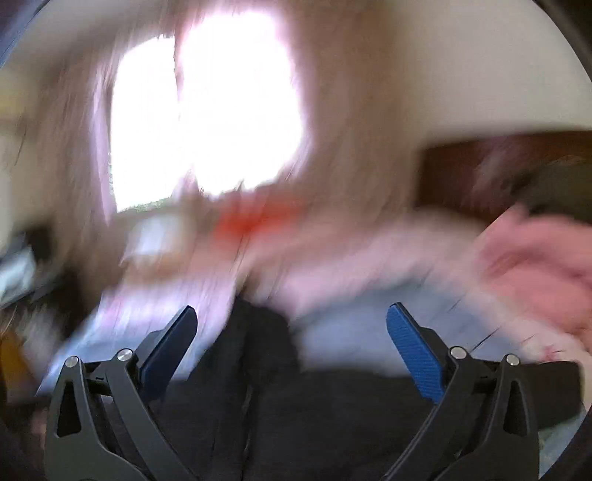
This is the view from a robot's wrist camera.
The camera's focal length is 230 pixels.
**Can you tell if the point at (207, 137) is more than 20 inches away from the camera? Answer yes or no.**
Yes

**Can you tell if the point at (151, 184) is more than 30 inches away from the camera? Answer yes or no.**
Yes

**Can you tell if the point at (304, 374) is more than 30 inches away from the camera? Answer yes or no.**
No

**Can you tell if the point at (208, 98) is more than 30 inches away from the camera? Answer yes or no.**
Yes

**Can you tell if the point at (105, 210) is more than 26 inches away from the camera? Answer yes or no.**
Yes

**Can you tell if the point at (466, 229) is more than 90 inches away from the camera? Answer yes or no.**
No

